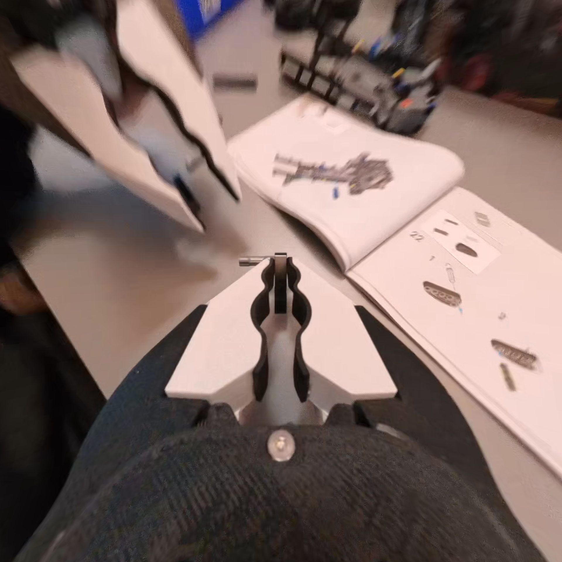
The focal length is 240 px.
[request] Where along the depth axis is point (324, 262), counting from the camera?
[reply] 0.189 m
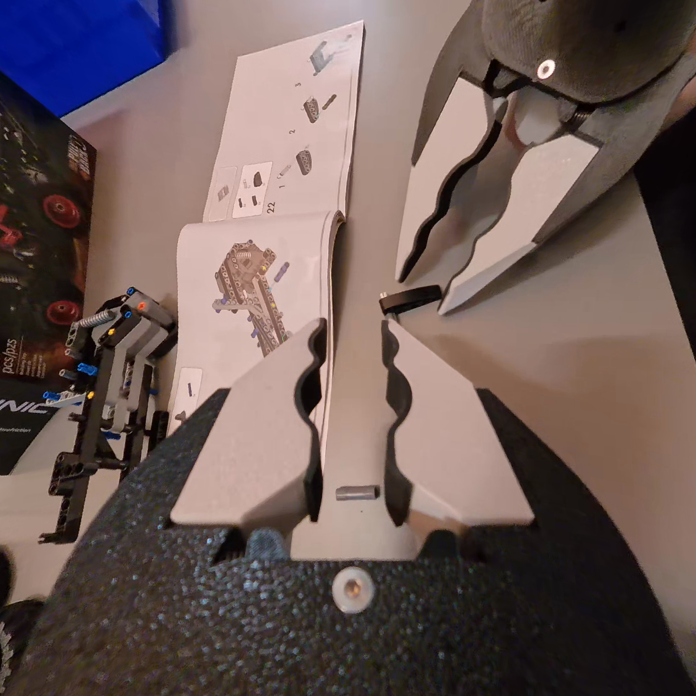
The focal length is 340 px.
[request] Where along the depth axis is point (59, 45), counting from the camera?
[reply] 0.344 m
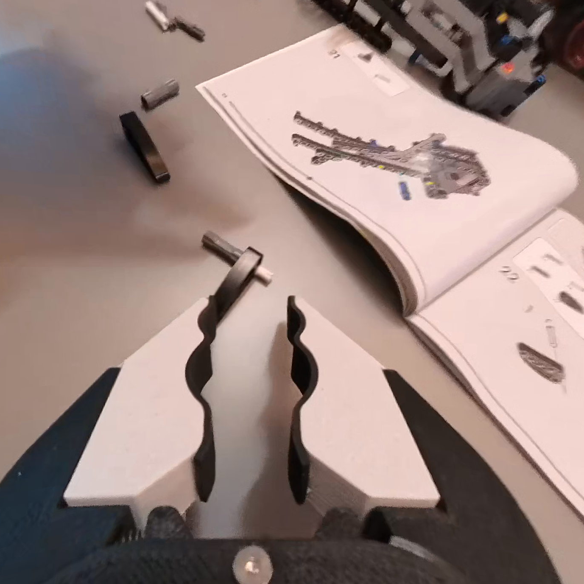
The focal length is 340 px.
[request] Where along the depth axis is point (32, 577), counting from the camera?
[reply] 0.042 m
